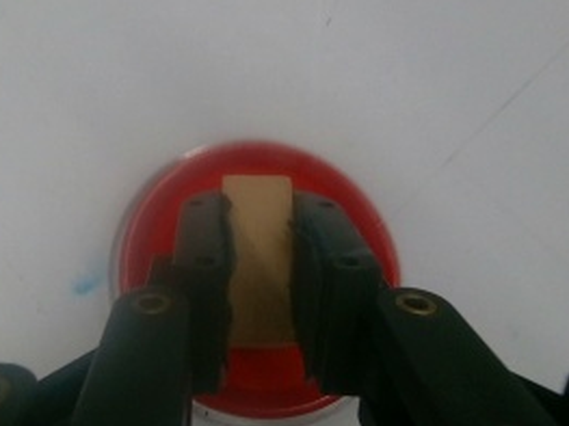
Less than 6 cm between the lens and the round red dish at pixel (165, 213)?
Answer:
No.
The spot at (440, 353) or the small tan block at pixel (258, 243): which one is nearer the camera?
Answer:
The spot at (440, 353).
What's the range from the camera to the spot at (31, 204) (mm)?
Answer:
About 131 mm.
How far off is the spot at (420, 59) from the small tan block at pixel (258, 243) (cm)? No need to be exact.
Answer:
About 12 cm.
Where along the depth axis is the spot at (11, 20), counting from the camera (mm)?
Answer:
About 152 mm.
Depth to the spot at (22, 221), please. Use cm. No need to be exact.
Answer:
About 13 cm.
